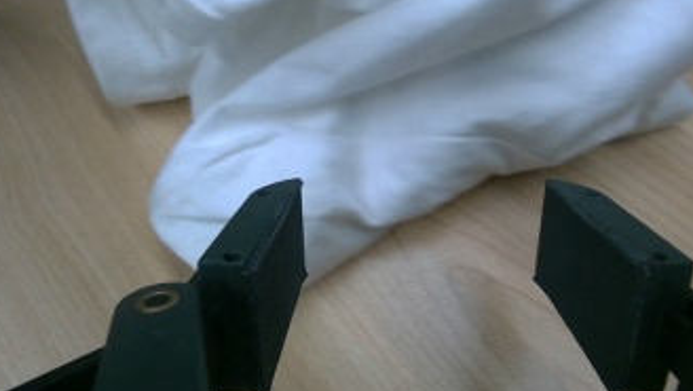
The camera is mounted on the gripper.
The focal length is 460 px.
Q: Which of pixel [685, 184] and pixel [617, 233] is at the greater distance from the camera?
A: Pixel [685, 184].
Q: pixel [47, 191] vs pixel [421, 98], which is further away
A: Pixel [47, 191].
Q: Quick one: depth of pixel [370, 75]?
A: Approximately 127 millimeters.
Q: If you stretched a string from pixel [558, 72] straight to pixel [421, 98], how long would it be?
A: Approximately 39 millimeters.
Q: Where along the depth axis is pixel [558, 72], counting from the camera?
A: Approximately 124 millimeters.
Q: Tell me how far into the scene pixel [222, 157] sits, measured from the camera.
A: Approximately 114 millimeters.
